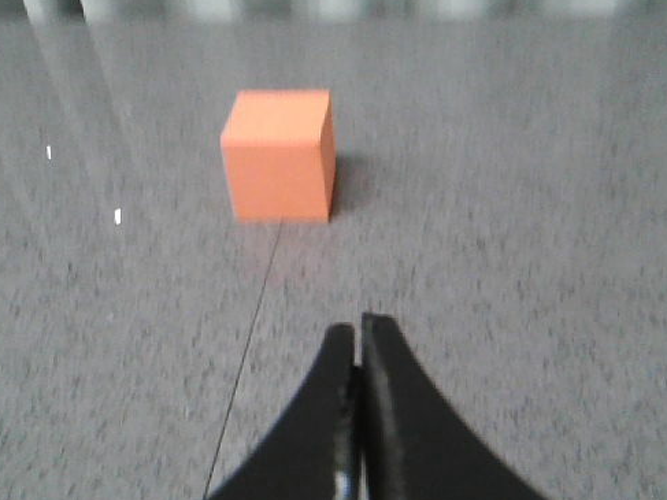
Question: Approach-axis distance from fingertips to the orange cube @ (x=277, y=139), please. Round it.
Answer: Close to 28 cm.

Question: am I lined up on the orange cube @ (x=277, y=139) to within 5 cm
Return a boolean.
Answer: False

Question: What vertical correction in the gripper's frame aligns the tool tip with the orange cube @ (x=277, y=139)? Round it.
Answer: Go 4 cm down.

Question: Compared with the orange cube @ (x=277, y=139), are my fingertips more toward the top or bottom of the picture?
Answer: The fingertips are closer to the bottom edge than the orange cube @ (x=277, y=139).

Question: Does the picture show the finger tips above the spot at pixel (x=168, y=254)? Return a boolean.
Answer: False.

